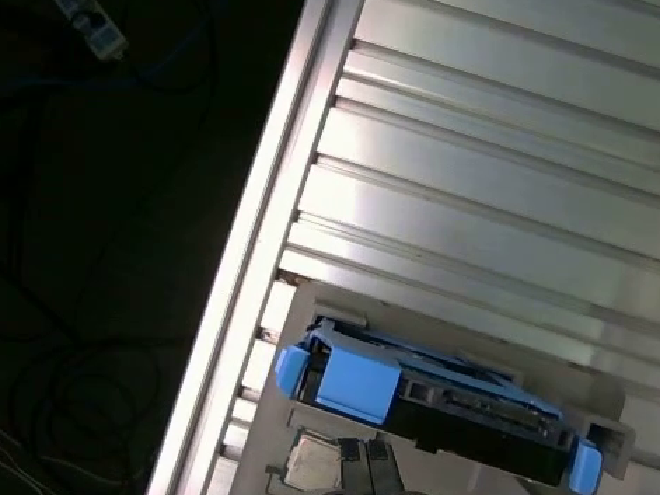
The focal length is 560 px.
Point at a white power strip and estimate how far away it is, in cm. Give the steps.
Position in the image: (77, 4)
Edge pixels: (73, 25), (100, 4)
Size in pixels = √((100 − 73)² + (25 − 4)²) = 34 px
Actual size ≈ 7.3 cm
Depth = focal length × actual size ÷ size in pixels = 560 × 7.3 ÷ 34 = 120.2 cm
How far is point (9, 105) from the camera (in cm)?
104.7
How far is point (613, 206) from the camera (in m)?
0.356
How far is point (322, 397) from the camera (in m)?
0.199
